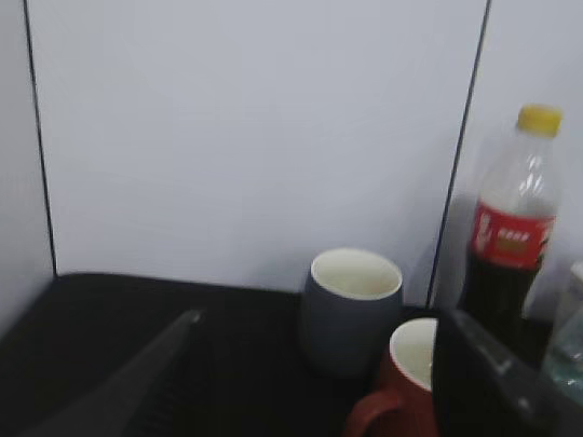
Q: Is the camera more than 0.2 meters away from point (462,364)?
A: No.
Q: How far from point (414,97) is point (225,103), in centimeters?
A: 17.6 centimeters.
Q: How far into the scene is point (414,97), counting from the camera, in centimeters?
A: 47.9 centimeters.
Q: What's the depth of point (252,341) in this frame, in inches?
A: 19.1 inches.
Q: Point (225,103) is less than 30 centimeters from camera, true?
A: No.
